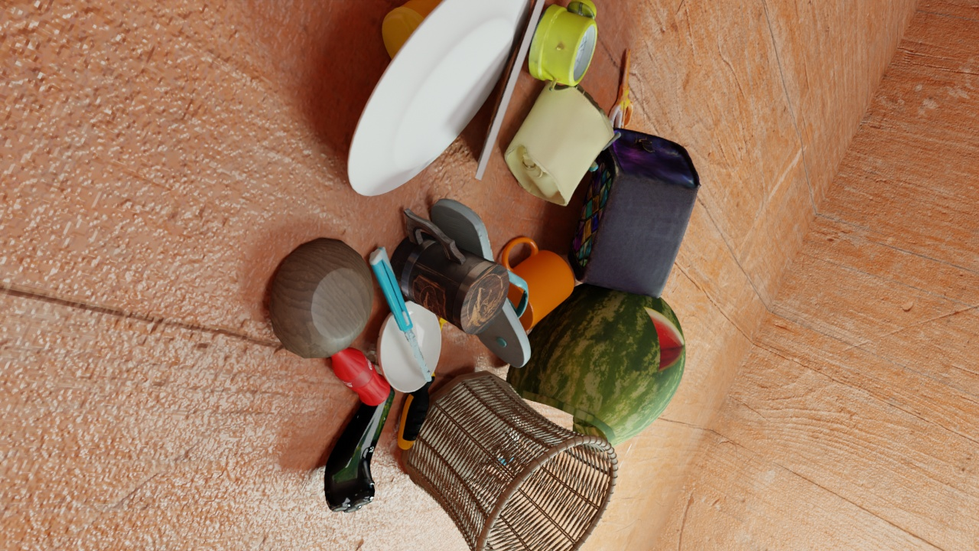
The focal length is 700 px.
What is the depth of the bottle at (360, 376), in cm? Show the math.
Opposite edges: (338, 352), (382, 403)
True size across the view ~ 7.2 cm
Size in pixels = sqrt((382 - 338)**2 + (403 - 352)**2) = 67 px
Depth = focal length * true size / size in pixels = 700 * 7.2 / 67 = 75.2 cm
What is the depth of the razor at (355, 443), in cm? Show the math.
Opposite edges: (392, 389), (334, 511)
True size across the view ~ 15.4 cm
Size in pixels = sqrt((392 - 334)**2 + (511 - 389)**2) = 135 px
Depth = focal length * true size / size in pixels = 700 * 15.4 / 135 = 79.9 cm
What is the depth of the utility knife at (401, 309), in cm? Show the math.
Opposite edges: (375, 248), (426, 383)
True size across the view ~ 15.7 cm
Size in pixels = sqrt((426 - 375)**2 + (383 - 248)**2) = 144 px
Depth = focal length * true size / size in pixels = 700 * 15.7 / 144 = 76.3 cm
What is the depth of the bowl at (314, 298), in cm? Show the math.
Opposite edges: (320, 237), (320, 357)
True size across the view ~ 11.3 cm
Size in pixels = 357 - 237 = 120 px
Depth = focal length * true size / size in pixels = 700 * 11.3 / 120 = 65.9 cm
